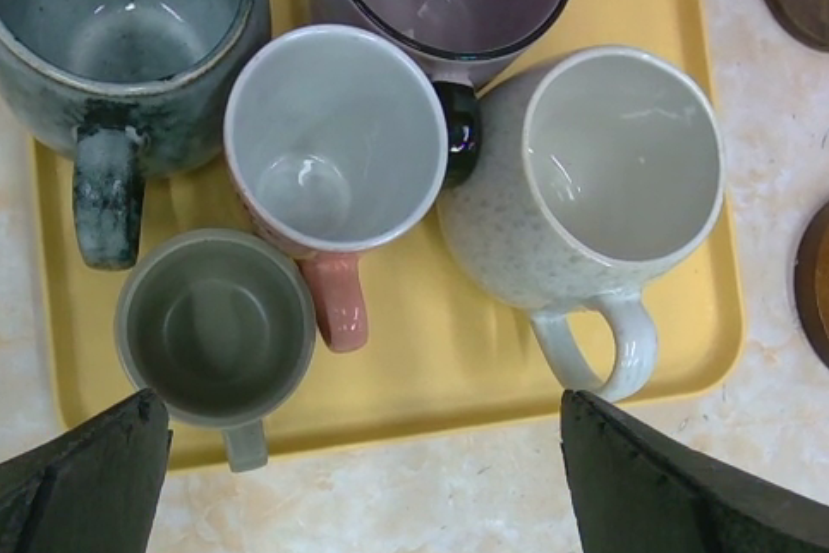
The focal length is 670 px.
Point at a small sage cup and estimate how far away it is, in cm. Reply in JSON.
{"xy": [215, 327], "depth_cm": 27.1}
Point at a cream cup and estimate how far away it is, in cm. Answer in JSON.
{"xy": [623, 158], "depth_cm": 26.6}
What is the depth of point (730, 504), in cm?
8.3
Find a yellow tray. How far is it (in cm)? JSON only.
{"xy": [455, 382], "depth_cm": 29.5}
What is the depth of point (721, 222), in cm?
32.2
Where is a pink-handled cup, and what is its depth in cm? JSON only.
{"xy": [335, 133], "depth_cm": 25.9}
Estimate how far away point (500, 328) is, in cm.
30.1
